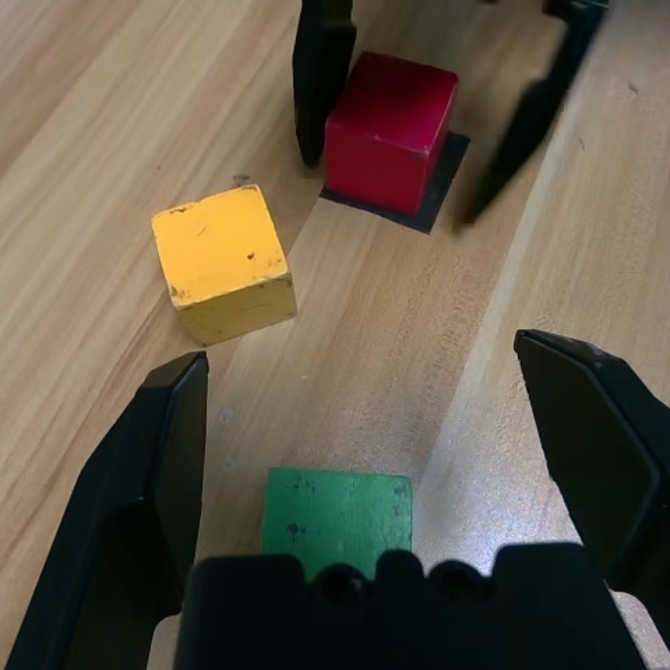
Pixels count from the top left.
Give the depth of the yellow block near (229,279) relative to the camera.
It's 18.2 centimeters away.
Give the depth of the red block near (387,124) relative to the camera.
It's 20.2 centimeters away.
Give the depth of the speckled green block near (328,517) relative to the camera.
It's 14.8 centimeters away.
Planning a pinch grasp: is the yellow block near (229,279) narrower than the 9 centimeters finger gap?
yes
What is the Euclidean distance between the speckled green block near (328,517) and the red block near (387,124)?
Straight line: 14.0 centimeters.
